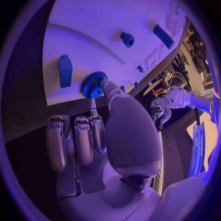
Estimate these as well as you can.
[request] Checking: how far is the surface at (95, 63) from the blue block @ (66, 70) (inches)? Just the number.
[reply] 2.2
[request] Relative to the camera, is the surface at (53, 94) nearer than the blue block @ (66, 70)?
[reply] Nope.
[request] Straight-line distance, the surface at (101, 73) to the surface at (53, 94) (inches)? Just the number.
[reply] 3.6
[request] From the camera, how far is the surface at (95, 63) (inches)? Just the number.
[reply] 3.5
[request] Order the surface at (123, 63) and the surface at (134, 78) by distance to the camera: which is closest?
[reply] surface at (123, 63)
